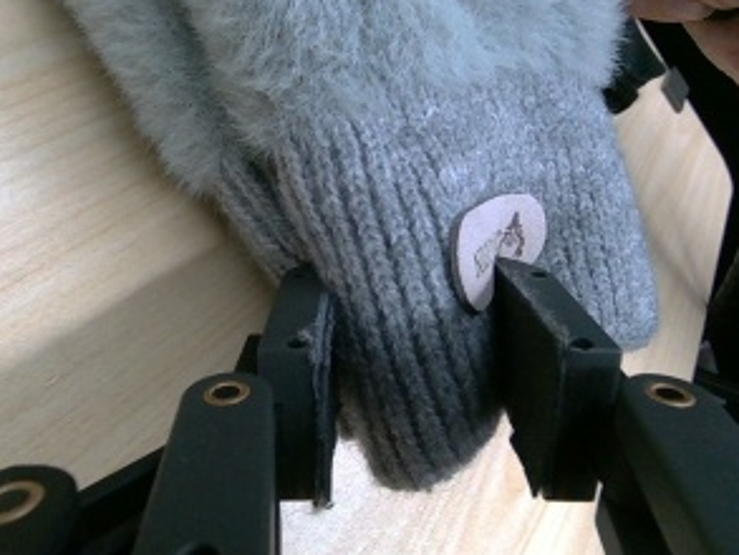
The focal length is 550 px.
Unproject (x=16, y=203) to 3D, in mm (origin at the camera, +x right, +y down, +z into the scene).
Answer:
(-68, -14, 104)

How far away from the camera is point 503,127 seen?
119 millimetres

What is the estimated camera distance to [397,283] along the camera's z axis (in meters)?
0.092

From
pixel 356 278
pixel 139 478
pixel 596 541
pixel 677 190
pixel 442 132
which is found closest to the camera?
pixel 139 478

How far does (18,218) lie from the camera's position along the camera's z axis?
4.07 inches

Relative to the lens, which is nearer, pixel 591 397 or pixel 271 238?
pixel 591 397

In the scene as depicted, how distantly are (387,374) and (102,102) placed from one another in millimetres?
88

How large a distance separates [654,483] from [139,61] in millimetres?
118

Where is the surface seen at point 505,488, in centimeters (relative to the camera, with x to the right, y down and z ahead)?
(4.0, 6.1, 16.0)

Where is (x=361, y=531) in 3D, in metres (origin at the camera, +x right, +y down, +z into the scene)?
(-0.002, 0.059, 0.128)

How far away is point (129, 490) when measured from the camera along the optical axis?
0.064 m

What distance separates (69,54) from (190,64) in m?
0.029

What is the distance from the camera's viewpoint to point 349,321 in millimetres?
92

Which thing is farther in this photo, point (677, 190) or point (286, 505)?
point (677, 190)

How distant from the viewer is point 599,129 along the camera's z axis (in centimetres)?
13.0

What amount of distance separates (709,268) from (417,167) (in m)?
0.277

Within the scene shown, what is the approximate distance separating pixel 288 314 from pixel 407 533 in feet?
0.264

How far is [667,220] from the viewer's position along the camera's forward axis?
29.7 cm

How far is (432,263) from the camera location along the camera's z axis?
9.4cm

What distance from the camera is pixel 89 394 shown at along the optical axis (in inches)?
4.02

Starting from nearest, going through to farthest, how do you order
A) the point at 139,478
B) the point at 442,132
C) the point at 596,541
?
the point at 139,478 < the point at 442,132 < the point at 596,541

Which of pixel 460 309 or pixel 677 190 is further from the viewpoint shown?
pixel 677 190

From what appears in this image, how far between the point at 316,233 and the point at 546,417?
4.7 cm
